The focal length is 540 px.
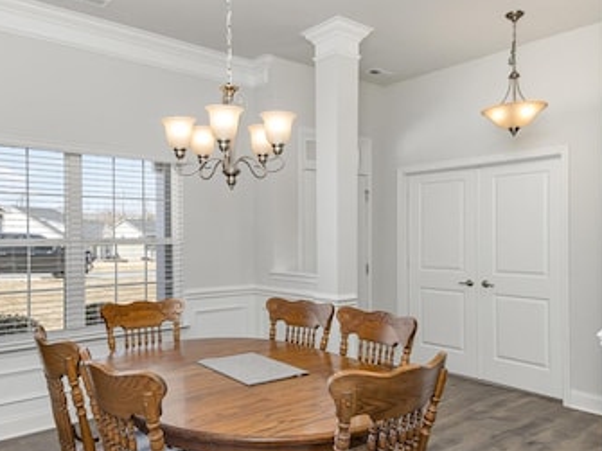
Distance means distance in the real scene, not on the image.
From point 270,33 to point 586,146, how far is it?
269cm

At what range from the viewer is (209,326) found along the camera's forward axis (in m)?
4.65

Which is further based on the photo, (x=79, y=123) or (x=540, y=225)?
(x=540, y=225)

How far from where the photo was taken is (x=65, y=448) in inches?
79.5

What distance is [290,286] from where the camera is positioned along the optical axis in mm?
4626

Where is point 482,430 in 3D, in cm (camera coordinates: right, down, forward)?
(129, 147, 389)

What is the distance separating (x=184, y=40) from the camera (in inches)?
175

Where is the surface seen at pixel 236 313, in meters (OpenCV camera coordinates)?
(-0.60, 0.81, 4.84)

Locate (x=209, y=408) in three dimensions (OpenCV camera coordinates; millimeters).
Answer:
(-341, 677, 1934)

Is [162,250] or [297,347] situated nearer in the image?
[297,347]

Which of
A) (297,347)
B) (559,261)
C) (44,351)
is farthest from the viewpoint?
(559,261)

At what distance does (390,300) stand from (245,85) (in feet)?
8.99

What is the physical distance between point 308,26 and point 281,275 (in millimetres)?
2041

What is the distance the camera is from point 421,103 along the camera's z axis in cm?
566

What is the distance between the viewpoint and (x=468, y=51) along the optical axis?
497 centimetres

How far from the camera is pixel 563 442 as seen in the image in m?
3.69

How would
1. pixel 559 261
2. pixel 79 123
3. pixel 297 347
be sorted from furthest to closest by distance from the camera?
pixel 559 261 → pixel 79 123 → pixel 297 347

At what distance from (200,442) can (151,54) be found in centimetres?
349

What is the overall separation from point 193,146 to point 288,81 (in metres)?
2.58

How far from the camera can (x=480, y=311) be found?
17.1ft

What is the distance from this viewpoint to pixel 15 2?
11.8 ft

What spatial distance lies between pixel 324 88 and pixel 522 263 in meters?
2.35
